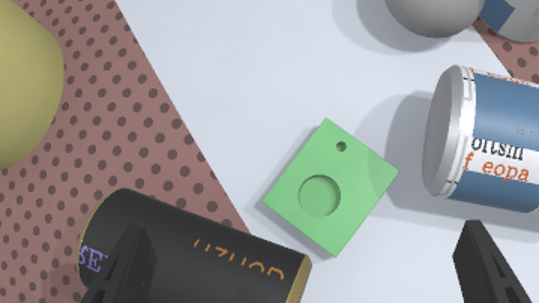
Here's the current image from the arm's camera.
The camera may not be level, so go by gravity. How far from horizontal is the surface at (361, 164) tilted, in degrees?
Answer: 0°
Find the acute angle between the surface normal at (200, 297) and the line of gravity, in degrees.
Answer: 5°
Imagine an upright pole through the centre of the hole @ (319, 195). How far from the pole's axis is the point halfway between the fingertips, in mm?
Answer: 26 millimetres
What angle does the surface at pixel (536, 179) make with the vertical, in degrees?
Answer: 51°
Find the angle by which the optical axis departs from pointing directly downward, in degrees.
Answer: 14°
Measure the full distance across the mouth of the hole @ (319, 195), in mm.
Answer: 25 millimetres
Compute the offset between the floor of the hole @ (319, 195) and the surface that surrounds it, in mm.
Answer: 8 millimetres
